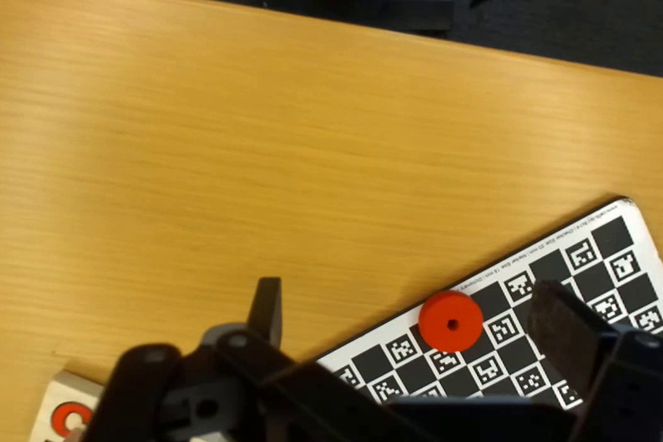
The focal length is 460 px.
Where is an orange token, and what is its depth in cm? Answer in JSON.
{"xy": [451, 317], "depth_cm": 26.9}
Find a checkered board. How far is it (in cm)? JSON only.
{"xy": [598, 255], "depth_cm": 27.3}
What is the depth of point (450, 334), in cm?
27.1
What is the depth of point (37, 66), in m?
0.24
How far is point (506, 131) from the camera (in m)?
0.26
